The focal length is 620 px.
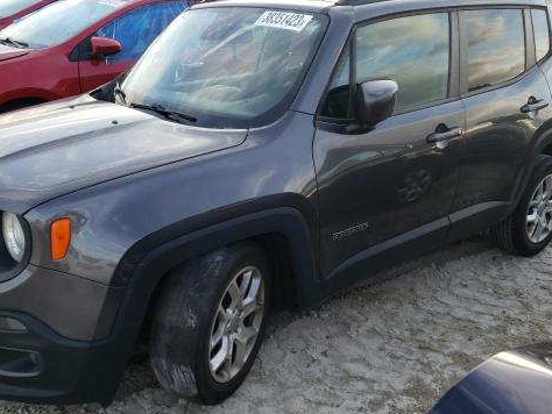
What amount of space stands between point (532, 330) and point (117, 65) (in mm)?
4038

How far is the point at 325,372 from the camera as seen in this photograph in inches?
122

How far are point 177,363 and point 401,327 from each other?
1.52m

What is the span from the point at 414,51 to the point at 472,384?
2.18 m

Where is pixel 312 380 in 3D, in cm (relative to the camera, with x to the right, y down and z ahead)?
(18, 84, 303)

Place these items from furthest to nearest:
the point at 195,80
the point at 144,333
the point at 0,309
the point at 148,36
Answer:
the point at 148,36 > the point at 195,80 > the point at 144,333 > the point at 0,309

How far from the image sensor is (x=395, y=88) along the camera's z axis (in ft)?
9.39

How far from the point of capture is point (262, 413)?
278cm

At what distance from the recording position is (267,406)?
283cm

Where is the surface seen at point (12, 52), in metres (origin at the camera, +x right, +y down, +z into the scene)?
(-2.19, -1.28, 5.12)

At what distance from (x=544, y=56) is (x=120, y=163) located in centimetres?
312

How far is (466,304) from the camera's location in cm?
390

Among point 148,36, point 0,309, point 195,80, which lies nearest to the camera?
point 0,309

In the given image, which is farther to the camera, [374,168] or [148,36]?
[148,36]

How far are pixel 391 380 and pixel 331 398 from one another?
0.36 m

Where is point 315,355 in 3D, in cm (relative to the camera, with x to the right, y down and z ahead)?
(20, 77, 323)

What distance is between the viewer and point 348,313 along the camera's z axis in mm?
3649

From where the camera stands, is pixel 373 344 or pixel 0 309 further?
pixel 373 344

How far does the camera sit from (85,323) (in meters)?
2.23

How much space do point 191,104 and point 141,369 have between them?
1328mm

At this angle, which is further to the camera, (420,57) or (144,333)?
(420,57)

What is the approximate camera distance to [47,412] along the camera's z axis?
8.83ft

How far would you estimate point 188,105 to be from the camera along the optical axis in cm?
309
